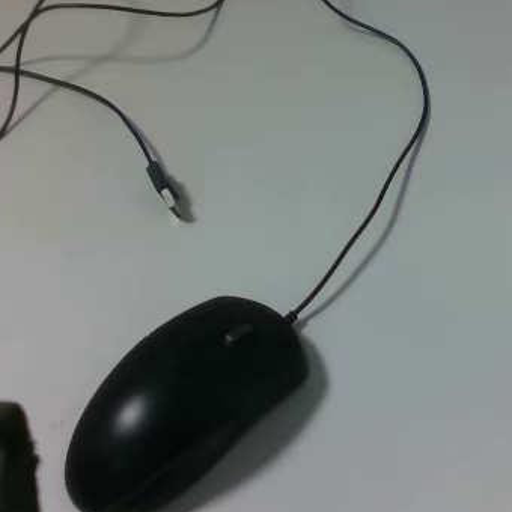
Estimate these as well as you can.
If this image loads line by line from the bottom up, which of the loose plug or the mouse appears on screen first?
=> the mouse
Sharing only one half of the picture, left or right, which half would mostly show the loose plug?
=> left
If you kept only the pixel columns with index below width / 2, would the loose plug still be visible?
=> yes
